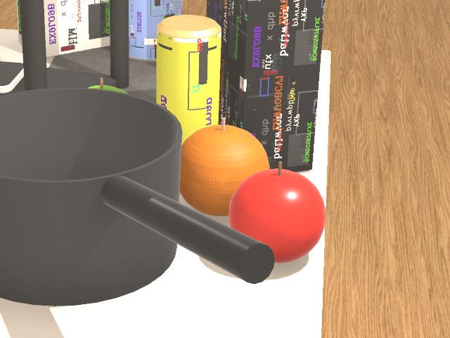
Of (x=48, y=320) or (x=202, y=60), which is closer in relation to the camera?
(x=48, y=320)

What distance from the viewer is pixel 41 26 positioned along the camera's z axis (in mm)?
835

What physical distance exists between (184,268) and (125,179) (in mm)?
117

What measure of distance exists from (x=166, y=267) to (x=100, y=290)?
0.063m

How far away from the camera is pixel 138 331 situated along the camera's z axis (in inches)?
26.22

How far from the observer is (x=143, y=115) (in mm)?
786

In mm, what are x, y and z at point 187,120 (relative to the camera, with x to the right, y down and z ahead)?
(-31, -40, 836)

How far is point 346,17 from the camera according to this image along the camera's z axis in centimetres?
441.0

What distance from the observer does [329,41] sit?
161.38 inches

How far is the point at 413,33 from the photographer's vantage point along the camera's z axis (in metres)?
4.240

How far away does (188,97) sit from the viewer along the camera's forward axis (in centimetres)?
82.7

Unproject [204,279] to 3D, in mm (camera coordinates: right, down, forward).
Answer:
(-15, 79, 727)

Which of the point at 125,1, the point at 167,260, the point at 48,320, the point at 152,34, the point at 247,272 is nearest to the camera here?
the point at 247,272

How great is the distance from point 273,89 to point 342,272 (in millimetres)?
1670

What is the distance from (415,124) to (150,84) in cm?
237.1

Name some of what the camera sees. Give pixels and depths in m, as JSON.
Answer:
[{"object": "can", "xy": [189, 70], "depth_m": 0.817}]

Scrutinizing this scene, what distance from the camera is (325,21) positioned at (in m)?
4.352
